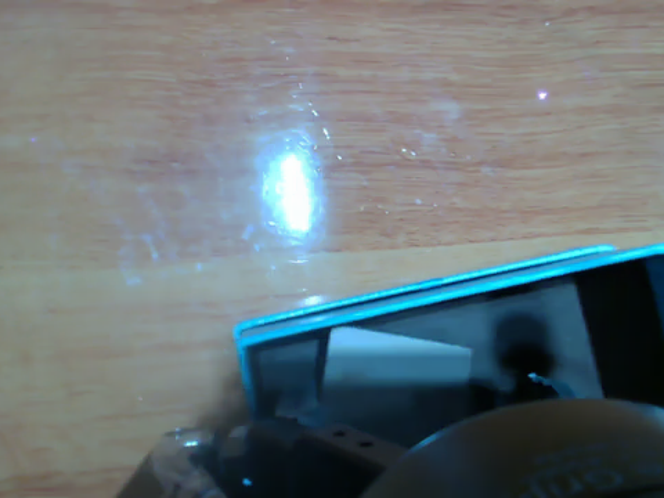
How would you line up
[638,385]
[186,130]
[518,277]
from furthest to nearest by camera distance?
[186,130] > [638,385] > [518,277]

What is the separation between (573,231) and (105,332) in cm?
20.7

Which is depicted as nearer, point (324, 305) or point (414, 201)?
point (324, 305)

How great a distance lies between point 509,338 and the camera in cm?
27.1

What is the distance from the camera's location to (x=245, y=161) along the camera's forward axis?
26.9 cm

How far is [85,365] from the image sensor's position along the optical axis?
0.843ft

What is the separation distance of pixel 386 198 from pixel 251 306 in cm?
7.5

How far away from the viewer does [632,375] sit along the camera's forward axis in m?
0.247

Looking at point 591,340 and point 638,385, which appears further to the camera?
point 591,340

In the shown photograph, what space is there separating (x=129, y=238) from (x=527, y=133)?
0.180 metres

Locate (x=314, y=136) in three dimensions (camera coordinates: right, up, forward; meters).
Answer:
(-0.008, 0.049, 0.273)

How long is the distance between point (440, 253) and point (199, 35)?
5.55 inches

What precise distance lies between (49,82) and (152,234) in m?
0.078

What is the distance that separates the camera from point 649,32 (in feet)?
0.954

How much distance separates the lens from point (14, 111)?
0.260 meters

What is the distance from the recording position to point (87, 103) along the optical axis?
0.864 feet

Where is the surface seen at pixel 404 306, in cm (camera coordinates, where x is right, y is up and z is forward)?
(2.3, -1.8, 19.9)

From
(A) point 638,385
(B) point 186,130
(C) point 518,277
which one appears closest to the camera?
(C) point 518,277

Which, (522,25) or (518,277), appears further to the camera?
(522,25)

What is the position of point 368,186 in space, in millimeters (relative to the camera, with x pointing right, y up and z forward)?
(16, 27, 274)

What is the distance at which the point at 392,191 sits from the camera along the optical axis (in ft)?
0.901

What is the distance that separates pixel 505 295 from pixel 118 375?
0.167m

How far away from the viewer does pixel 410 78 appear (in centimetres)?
27.8
